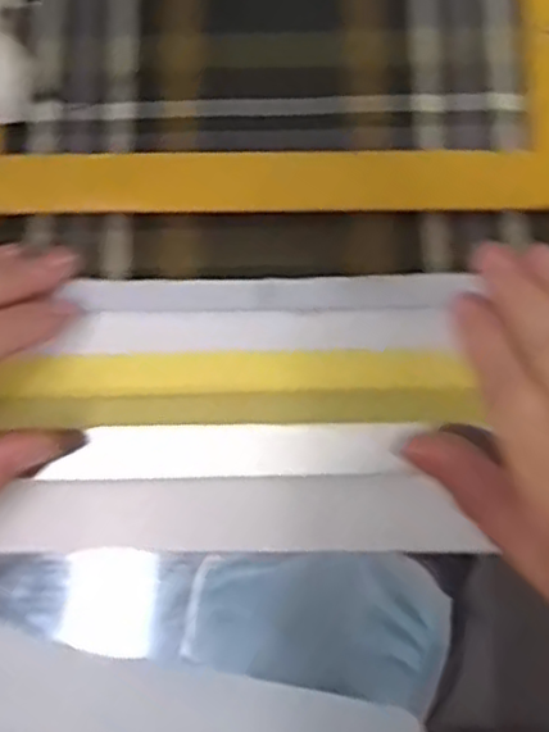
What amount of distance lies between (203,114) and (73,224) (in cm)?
6.0

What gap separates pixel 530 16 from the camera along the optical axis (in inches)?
10.31

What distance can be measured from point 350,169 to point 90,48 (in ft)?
0.37

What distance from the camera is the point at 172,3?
291 mm

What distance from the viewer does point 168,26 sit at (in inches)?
11.49

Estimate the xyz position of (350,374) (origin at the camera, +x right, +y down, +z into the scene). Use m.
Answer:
(0.026, 0.002, 0.283)

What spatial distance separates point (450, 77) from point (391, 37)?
26 mm

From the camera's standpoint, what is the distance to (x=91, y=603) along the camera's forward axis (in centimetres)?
30.1

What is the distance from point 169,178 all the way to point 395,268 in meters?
0.08

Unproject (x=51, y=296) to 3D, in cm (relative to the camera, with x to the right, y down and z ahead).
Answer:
(-7.4, -2.5, 29.1)

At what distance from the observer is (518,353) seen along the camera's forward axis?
0.24 m

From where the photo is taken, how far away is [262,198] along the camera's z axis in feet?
0.90

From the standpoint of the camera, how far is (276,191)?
0.897 feet

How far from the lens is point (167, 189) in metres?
0.28

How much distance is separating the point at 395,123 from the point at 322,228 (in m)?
0.05

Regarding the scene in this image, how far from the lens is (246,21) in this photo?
28.9cm

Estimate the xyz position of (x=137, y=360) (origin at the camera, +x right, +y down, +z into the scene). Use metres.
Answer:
(-0.046, -0.004, 0.296)

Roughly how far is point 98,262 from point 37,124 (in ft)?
0.18
